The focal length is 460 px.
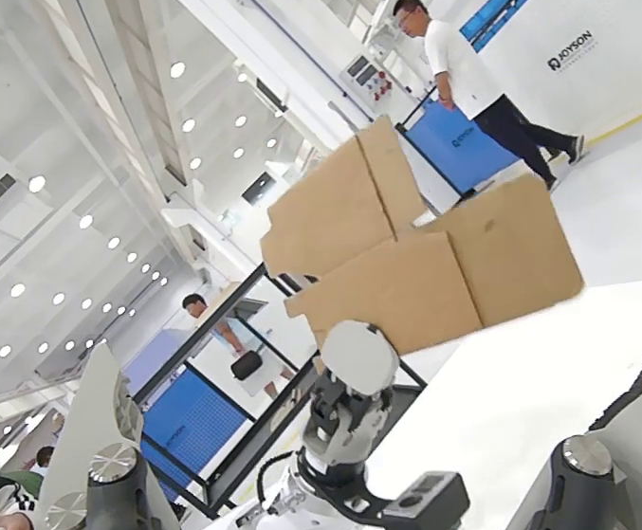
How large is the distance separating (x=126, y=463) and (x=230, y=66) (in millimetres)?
5637

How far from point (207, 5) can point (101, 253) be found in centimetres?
331.7

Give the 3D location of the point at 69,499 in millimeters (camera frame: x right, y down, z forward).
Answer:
(-50, 45, 87)

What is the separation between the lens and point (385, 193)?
30.9cm

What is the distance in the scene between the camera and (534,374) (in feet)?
1.880

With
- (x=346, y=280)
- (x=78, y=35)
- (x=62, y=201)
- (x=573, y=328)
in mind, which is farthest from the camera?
(x=62, y=201)

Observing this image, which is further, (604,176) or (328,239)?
(604,176)

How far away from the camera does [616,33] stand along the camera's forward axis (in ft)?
9.110

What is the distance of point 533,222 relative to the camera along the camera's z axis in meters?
0.252

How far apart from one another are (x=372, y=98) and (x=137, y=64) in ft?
7.173

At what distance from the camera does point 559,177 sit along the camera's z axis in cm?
327.1

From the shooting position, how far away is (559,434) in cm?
45.3

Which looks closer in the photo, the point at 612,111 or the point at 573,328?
the point at 573,328

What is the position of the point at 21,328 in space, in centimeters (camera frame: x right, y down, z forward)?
(-347.8, 74.7, 540.1)

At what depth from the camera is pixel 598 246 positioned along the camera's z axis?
2090mm

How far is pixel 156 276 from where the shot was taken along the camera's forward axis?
5.905 meters

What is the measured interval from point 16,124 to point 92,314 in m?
2.486

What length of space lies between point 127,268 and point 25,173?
176.9cm

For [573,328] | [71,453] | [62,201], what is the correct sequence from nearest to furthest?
[71,453], [573,328], [62,201]

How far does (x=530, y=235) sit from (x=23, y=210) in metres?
5.297

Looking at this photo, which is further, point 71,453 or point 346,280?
point 346,280

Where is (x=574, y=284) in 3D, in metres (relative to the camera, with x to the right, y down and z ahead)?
(0.138, 0.011, 0.242)

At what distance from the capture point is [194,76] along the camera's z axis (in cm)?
494.3
